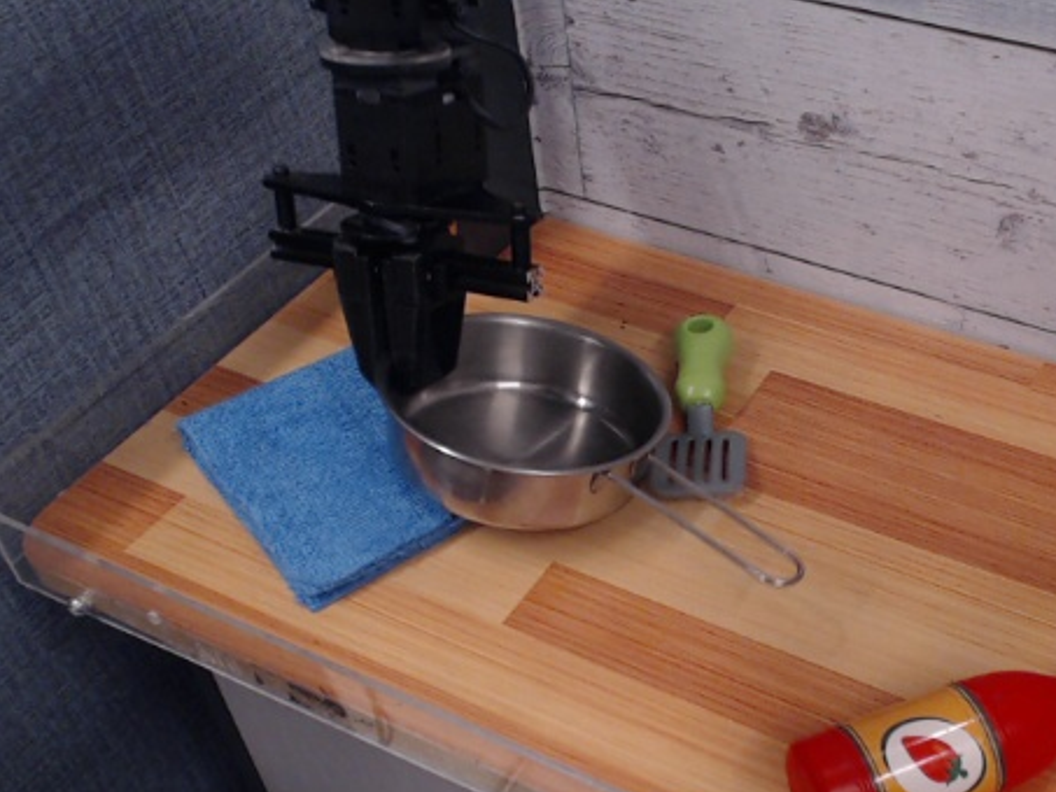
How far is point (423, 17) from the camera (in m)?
0.438
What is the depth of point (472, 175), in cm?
48.3
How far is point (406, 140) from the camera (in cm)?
44.7
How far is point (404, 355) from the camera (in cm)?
47.7
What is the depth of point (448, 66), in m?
0.449
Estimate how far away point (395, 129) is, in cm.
44.6
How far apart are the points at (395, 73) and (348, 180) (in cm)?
4.3
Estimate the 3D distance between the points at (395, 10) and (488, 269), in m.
0.083
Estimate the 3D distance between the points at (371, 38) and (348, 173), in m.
0.045
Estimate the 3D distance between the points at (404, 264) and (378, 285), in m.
0.023
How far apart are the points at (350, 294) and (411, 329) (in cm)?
2.5
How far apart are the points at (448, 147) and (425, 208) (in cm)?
2.6
